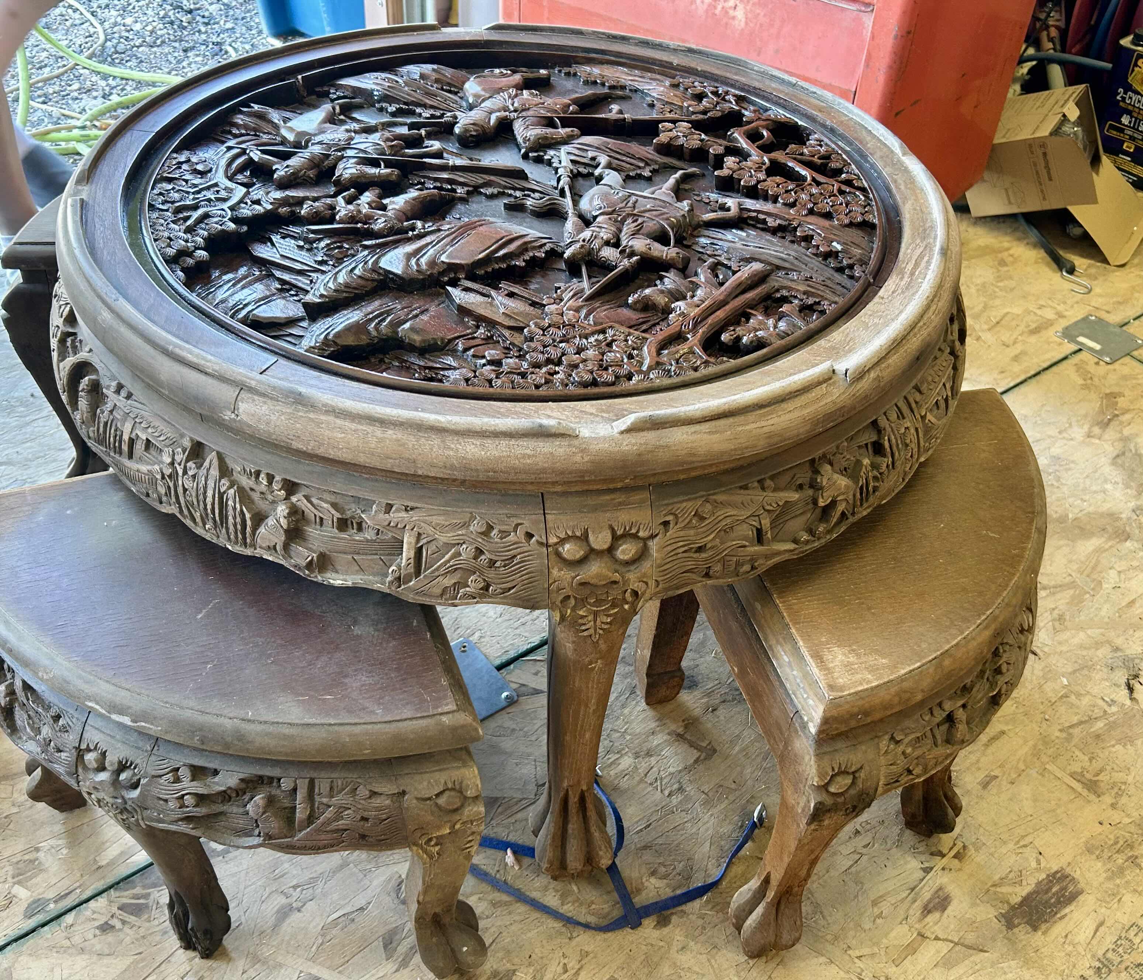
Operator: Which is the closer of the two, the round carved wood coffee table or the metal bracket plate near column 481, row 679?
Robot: The round carved wood coffee table.
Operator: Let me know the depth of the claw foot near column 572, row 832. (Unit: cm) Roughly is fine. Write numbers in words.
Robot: One hundred forty-nine centimetres.
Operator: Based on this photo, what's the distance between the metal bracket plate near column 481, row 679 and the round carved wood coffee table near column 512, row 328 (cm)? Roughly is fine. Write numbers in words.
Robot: Fifty-four centimetres.
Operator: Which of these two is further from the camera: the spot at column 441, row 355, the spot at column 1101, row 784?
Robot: The spot at column 1101, row 784.
